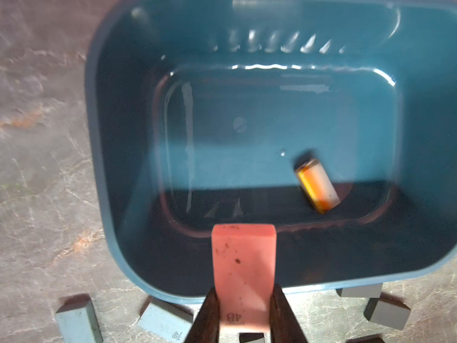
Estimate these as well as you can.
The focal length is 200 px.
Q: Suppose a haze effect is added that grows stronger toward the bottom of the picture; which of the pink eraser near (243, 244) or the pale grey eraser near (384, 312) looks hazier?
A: the pale grey eraser
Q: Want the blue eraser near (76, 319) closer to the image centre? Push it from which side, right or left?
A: left
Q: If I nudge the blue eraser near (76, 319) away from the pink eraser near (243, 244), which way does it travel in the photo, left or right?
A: left
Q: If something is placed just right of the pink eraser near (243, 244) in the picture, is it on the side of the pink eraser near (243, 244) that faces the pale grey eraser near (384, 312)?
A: yes
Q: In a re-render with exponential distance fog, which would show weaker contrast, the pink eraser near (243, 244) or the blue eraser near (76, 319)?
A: the blue eraser
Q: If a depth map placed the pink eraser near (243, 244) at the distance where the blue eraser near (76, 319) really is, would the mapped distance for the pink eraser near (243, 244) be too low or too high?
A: too high
